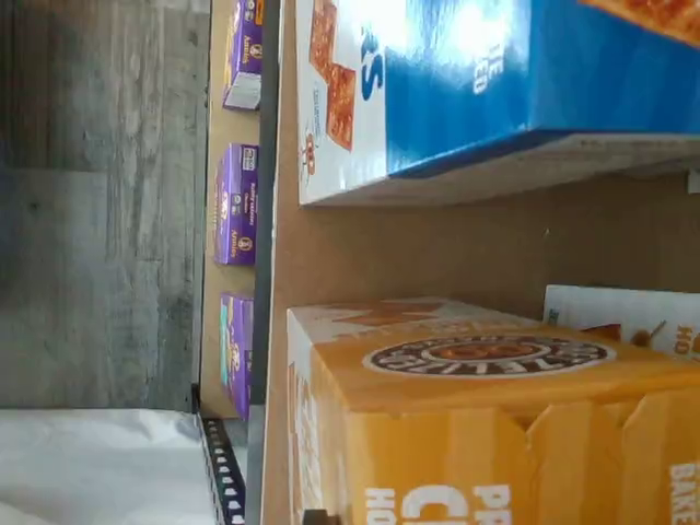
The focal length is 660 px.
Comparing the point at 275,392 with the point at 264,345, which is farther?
the point at 264,345

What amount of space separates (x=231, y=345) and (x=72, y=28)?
52.1 centimetres

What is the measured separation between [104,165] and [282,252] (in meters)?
0.746

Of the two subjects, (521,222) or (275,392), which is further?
(521,222)

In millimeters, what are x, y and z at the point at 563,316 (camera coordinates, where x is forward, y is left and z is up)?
(334, -103, -21)

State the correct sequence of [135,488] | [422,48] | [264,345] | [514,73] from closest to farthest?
[514,73] → [422,48] → [264,345] → [135,488]

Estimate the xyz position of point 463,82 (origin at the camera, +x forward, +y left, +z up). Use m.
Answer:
(0.140, -0.022, 0.040)

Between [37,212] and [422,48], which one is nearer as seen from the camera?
[422,48]

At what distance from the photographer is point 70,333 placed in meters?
0.957

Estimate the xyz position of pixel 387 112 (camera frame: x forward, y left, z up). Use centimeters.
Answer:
(18.6, -0.8, 4.6)

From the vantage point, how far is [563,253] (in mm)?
356

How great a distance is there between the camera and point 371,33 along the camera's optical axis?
19.9 cm

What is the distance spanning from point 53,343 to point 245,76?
486mm

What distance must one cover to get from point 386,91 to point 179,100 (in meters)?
0.876

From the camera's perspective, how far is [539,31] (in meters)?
0.113

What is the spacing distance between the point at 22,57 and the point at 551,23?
1001mm

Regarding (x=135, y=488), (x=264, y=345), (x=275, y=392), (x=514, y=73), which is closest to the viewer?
(x=514, y=73)

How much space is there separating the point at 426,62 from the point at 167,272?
0.887 m

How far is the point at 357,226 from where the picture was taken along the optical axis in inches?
12.75

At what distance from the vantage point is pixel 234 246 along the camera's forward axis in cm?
75.1

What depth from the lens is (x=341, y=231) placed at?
0.322 metres

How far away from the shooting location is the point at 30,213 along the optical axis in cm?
94.0

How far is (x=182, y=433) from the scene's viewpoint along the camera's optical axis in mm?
926
